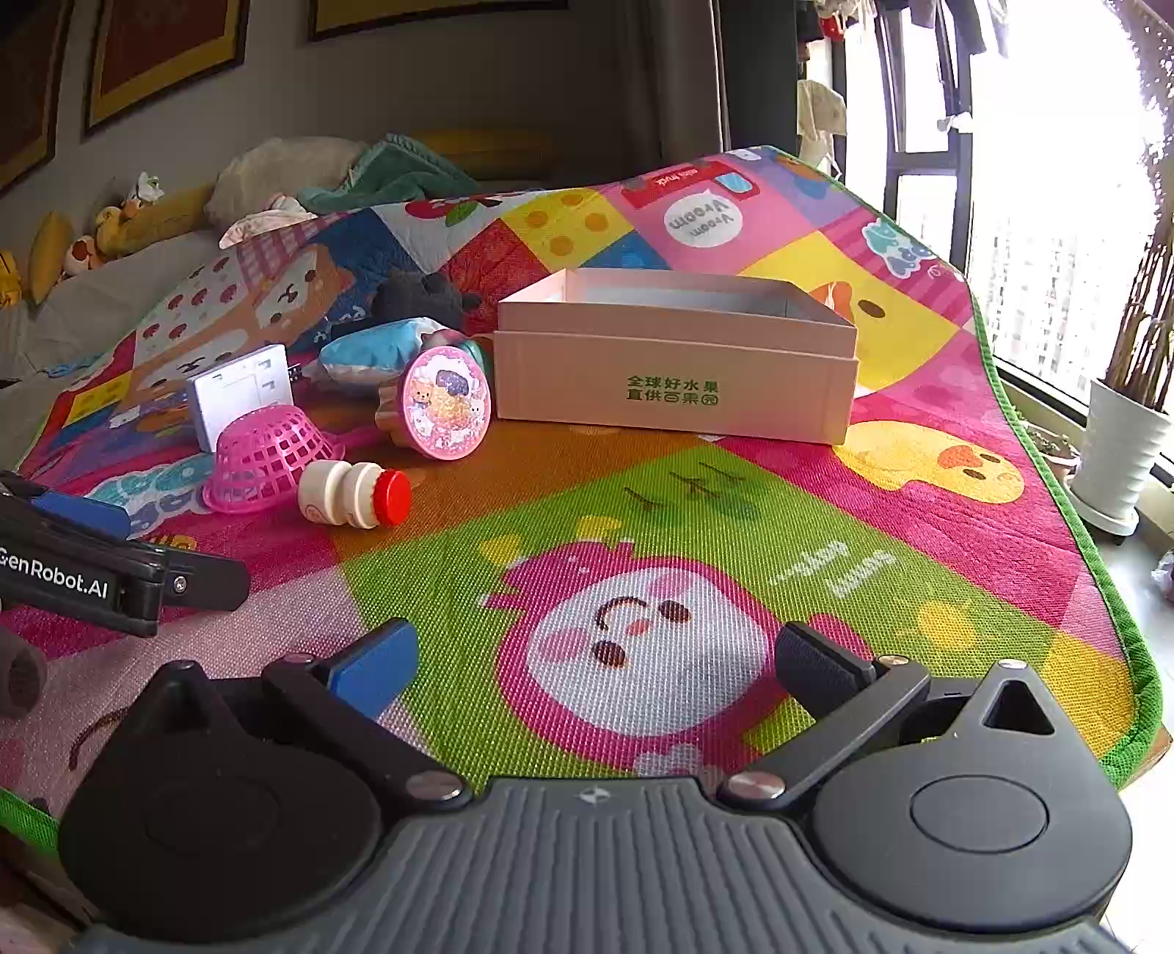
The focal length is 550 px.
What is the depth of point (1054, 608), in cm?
15.7
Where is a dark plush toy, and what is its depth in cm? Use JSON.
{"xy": [405, 293], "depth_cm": 40.7}
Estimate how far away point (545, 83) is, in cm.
104.1
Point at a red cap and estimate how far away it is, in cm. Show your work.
Location: (393, 492)
Opposite edges: (391, 469), (391, 524)
Apparent size = 524 − 469 = 55 px
Physical size ≈ 2.1 cm
Distance = focal length × physical size / apparent size = 550 × 2.1 / 55 = 21.0 cm
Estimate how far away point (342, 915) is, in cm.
3.4
